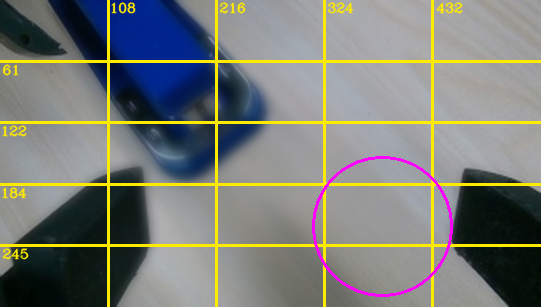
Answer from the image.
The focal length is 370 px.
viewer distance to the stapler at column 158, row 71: 11.6 centimeters
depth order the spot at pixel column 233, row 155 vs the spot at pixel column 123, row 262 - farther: the spot at pixel column 233, row 155
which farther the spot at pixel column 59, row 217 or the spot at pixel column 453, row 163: the spot at pixel column 453, row 163
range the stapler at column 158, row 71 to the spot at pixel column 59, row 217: 6.2 centimeters
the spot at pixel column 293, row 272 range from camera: 15.4 centimeters
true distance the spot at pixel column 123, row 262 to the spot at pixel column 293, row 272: 9.2 centimeters
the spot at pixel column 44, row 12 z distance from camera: 19.9 centimeters
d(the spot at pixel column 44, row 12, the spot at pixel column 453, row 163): 22.4 centimeters
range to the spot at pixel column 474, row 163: 16.3 centimeters
